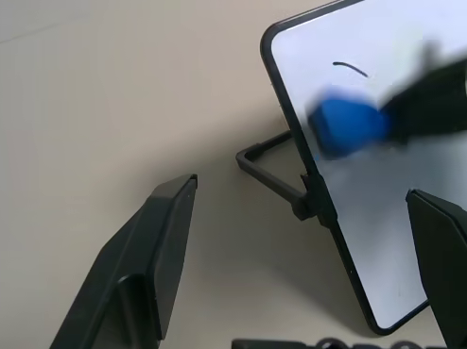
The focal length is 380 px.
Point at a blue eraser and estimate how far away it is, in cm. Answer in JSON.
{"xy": [345, 124], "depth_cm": 20.0}
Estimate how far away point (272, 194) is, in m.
0.307
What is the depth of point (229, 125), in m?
0.337
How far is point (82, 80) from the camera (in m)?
0.354
